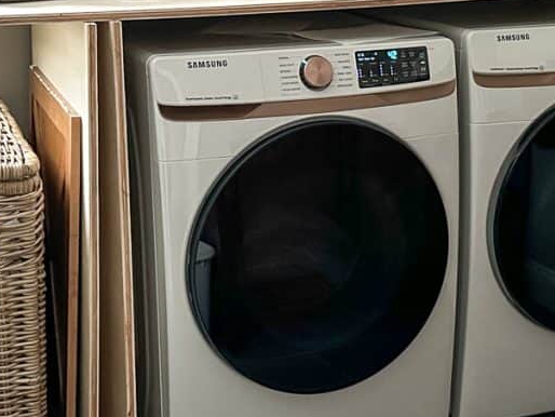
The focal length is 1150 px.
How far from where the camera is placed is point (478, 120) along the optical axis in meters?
2.15

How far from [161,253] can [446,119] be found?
583 mm

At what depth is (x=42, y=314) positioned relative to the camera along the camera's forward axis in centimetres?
205

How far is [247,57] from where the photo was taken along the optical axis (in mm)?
1975

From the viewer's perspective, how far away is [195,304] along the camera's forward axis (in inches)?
78.9

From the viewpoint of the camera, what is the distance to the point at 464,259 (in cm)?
224

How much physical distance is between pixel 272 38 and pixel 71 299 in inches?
23.5

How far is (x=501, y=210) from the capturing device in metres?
2.20

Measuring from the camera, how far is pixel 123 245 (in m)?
1.96

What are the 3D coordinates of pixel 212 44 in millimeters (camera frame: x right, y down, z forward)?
(-115, -290, 2043)

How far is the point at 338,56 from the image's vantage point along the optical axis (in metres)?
2.04

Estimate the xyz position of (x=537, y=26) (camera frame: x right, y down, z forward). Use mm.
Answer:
(500, -350, 2194)

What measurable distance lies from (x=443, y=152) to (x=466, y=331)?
38cm

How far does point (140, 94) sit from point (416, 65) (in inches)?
19.8

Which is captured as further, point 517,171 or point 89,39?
point 517,171

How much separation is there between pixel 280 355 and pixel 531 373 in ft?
1.91

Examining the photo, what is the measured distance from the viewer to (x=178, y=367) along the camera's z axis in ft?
6.69

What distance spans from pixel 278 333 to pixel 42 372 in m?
0.42

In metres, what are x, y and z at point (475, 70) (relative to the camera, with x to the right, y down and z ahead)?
(0.37, -0.26, 2.14)
